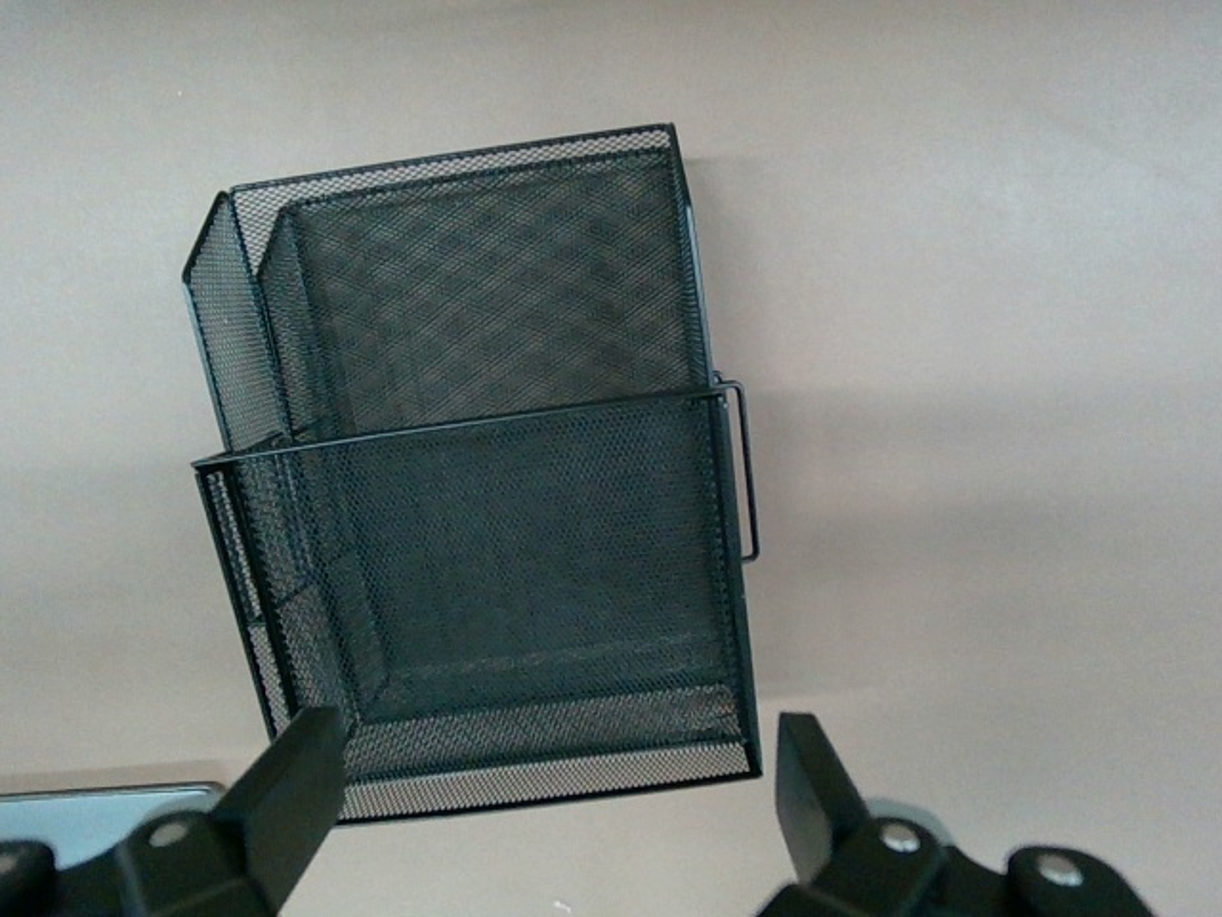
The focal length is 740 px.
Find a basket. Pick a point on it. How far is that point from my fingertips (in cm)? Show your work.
Where the fingertips would meet: pixel (567, 730), depth ~ 16.4 cm
Basket: pixel (468, 491), depth ~ 48.9 cm
Forward = object depth - fingertip depth = 48.9 - 16.4 = 32.5 cm
Right of the fingertips ~ -8.6 cm
Down from the fingertips ~ -4.0 cm
Distance = sqrt(forward**2 + right**2 + down**2) = sqrt(32.5**2 + (-8.6)**2 + (-4.0)**2) = 33.9 cm
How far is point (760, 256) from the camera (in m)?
0.464
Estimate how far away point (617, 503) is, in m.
0.489
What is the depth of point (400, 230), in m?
0.462
